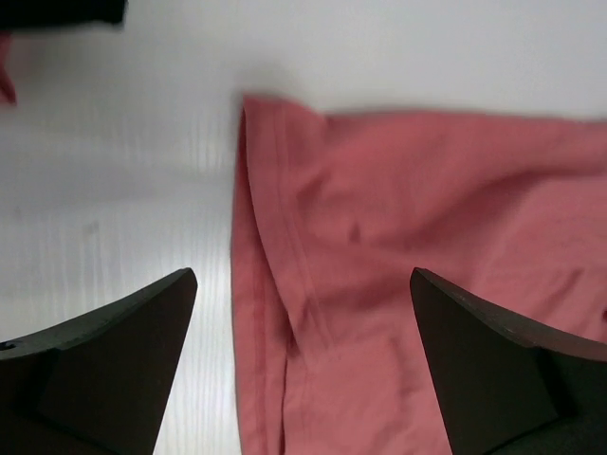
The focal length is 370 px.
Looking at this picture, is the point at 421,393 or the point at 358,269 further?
the point at 421,393

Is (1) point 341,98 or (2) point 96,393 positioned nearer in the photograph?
(2) point 96,393

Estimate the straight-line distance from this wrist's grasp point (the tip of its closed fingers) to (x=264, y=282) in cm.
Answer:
6.9

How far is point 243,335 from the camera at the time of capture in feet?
0.718

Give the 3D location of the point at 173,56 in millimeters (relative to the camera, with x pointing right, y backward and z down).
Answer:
(-58, -163, -78)

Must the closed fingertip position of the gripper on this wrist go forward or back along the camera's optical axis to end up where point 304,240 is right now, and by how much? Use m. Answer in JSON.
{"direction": "forward", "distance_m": 0.064}

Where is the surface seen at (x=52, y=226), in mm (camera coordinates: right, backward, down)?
(-115, -167, -3)

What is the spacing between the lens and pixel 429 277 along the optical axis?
13.2 cm

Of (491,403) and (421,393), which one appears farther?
(421,393)

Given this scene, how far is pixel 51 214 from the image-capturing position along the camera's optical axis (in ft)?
0.543

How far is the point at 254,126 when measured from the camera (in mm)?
179

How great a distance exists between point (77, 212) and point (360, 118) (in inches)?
5.86

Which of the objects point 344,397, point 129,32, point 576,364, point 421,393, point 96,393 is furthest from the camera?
point 421,393

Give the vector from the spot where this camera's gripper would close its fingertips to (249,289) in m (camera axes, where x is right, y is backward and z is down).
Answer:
(-0.030, -0.062, 0.015)

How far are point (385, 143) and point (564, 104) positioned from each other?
0.156m

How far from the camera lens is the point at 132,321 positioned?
3.85 inches

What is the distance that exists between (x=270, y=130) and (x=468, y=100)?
0.132 metres

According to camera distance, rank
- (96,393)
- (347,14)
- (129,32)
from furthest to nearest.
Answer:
(347,14) > (129,32) > (96,393)

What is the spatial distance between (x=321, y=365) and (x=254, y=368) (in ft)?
0.141

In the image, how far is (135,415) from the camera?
9.9 centimetres

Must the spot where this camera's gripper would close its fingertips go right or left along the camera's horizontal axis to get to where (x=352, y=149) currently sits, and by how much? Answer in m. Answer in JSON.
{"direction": "right", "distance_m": 0.027}

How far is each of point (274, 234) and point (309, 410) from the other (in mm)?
139

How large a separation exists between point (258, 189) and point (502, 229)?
0.185m

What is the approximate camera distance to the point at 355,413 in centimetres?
28.6

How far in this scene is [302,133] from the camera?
0.624 ft

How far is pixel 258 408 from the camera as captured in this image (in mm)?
248

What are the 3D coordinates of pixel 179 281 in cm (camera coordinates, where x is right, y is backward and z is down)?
(-4.5, -13.3, 1.7)
